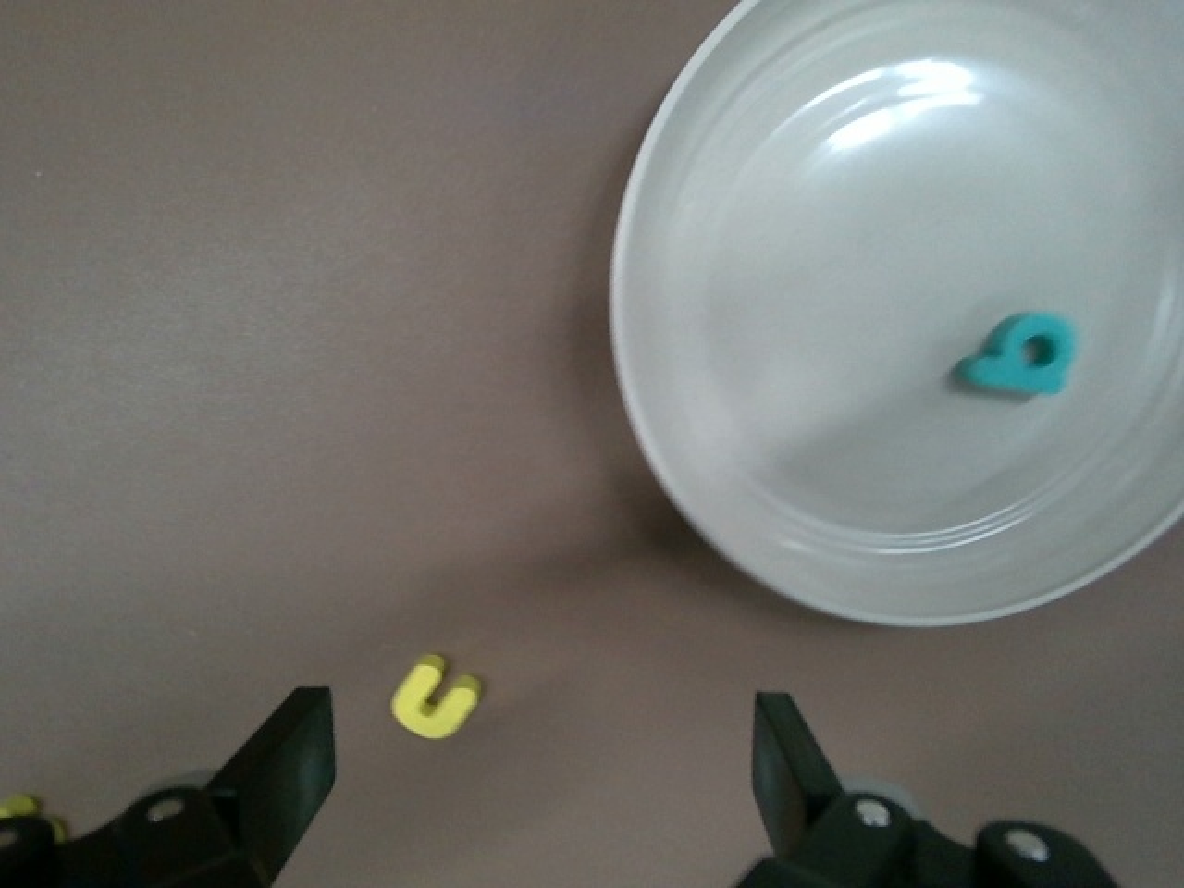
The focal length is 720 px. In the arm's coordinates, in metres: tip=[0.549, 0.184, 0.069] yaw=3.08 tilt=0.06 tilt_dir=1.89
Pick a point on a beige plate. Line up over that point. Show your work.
Beige plate: pixel (740, 530)
Where the gripper would land: (556, 586)
Error right in the picture: about 0.057 m
Error up in the picture: about 0.025 m
Picture right, in the arm's axes = (cos(yaw), sin(yaw)) = (cos(3.08), sin(3.08)) = (-0.998, 0.062)
Picture up, in the arm's axes = (-sin(yaw), cos(yaw)) = (-0.062, -0.998)
Move = error right * picture right + error up * picture up = 0.057 * (-0.998, 0.062) + 0.025 * (-0.062, -0.998) = (-0.058, -0.021) m
Target = tip + move = (0.549, 0.184) + (-0.058, -0.021) = (0.491, 0.163) m
Distance to move = sqrt((-0.058)^2 + (-0.021)^2) = 0.062 m
Lined up before the move (within 0.02 m)? 0.062 >= 0.02, so no
